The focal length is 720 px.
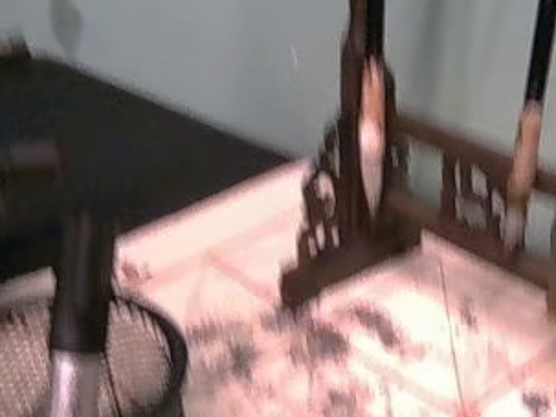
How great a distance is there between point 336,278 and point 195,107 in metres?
0.301

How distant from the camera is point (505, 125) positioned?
453 millimetres

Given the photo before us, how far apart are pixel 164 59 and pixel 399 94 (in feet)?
0.936

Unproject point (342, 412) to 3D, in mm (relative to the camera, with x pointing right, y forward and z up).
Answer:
(34, 376, -109)

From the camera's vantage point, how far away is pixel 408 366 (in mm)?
399

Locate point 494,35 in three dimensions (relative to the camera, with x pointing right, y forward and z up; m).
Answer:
(0.133, 0.444, 0.105)

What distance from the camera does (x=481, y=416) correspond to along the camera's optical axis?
364 millimetres

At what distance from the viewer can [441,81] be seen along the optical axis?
1.574 ft

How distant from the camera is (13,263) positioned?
20.68 inches

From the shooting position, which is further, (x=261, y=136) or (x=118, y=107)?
(x=118, y=107)

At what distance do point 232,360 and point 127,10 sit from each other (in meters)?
0.421

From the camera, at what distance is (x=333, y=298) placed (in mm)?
448

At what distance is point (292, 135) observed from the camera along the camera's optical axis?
0.596 meters

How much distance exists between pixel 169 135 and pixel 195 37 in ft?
0.301

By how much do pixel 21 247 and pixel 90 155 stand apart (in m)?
0.168

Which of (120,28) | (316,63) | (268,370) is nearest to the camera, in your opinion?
(268,370)

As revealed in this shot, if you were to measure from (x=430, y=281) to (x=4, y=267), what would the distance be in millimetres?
293

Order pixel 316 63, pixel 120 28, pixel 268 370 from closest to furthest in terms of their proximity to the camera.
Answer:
pixel 268 370, pixel 316 63, pixel 120 28

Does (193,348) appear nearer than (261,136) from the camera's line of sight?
Yes

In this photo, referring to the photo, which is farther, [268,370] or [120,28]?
[120,28]

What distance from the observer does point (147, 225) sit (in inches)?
23.14

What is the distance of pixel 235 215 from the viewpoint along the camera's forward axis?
0.555 meters

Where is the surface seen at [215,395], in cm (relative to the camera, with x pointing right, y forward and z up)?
(-3.4, 39.8, -10.4)
